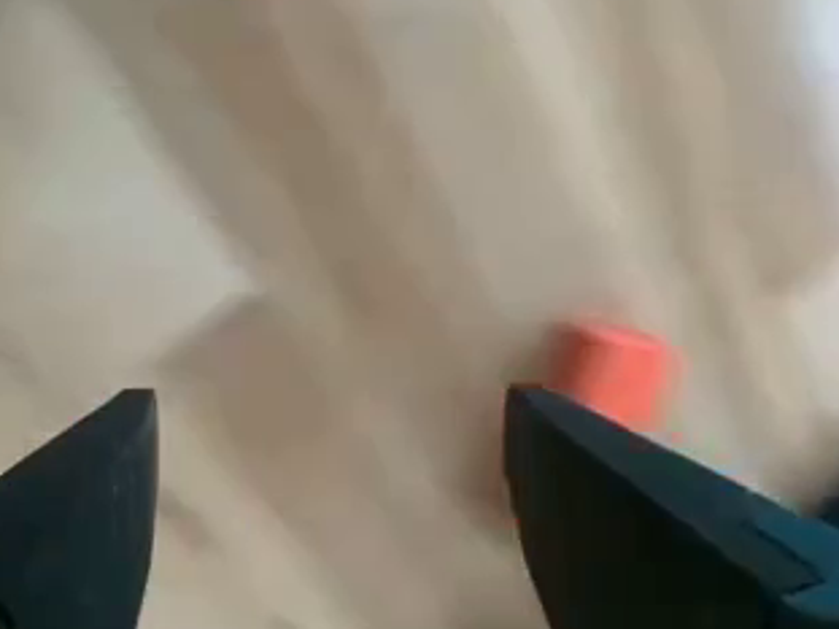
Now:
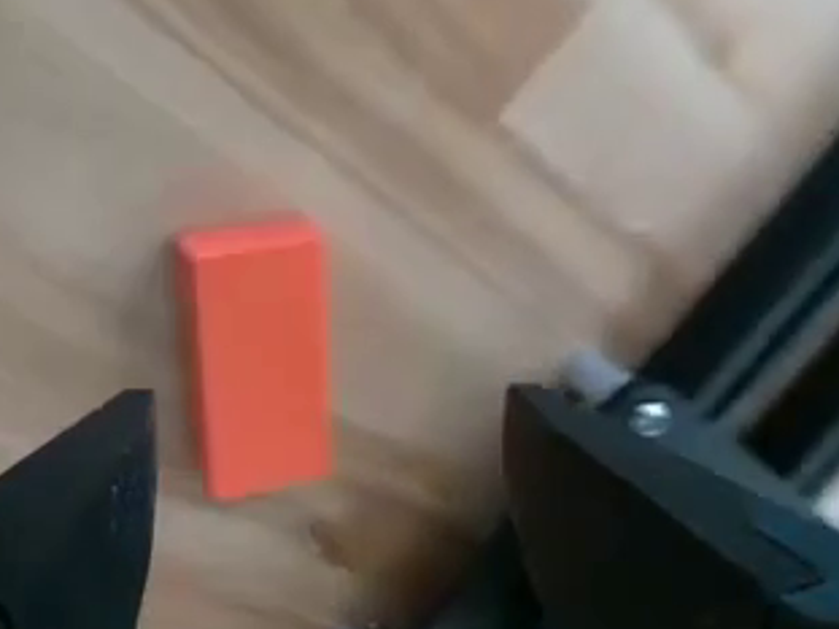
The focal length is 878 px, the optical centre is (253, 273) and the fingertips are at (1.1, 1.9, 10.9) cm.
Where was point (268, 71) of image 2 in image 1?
[668, 225]
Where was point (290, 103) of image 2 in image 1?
[670, 251]
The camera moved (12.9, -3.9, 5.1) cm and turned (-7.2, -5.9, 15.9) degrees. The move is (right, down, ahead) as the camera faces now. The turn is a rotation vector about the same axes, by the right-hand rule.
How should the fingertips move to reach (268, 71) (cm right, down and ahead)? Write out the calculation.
Same point in image 1: (668, 225)
Lens distortion: small
With the camera's turn undone = (668, 225) rotated by (7.2, 5.9, -15.9) degrees = (747, -27)
Disparity in x = 747 - 268 = 479 px
Pixels from centre = 747 - 253 = 494 px
Depth = (focal length · move right - pixels from centre · move ahead) / disparity = (878 · 12.9 - 494 · 5.1) / 479 = (11326.2 - 2519.4) / 479 = 8806.8 / 479 = 18.4 cm
Right of the camera = (x - centre x) · depth / focal length = (268 - 253) · 18.4 / 878 = 0.3 cm
Down from the camera = (y - centre y) · depth / focal length = (71 - 273) · 18.4 / 878 = -4.2 cm
Offset = (right, down, depth) - fingertips = (0.3, -4.2, 18.4) - (1.1, 1.9, 10.9) = (-0.8, -6.1, 7.5) cm
Between the fingers? no
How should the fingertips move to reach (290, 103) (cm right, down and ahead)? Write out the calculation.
Same point in image 1: (670, 251)
Lens distortion: small
With the camera's turn undone = (670, 251) rotated by (7.2, 5.9, -15.9) degrees = (756, 0)
Disparity in x = 756 - 290 = 466 px
Pixels from centre = 756 - 253 = 503 px
Depth = (focal length · move right - pixels from centre · move ahead) / disparity = (878 · 12.9 - 503 · 5.1) / 466 = (11326.2 - 2565.3) / 466 = 8760.9 / 466 = 18.8 cm
Right of the camera = (x - centre x) · depth / focal length = (290 - 253) · 18.8 / 878 = 0.8 cm
Down from the camera = (y - centre y) · depth / focal length = (103 - 273) · 18.8 / 878 = -3.6 cm
Offset = (right, down, depth) - fingertips = (0.8, -3.6, 18.8) - (1.1, 1.9, 10.9) = (-0.3, -5.5, 7.9) cm
Between the fingers? no
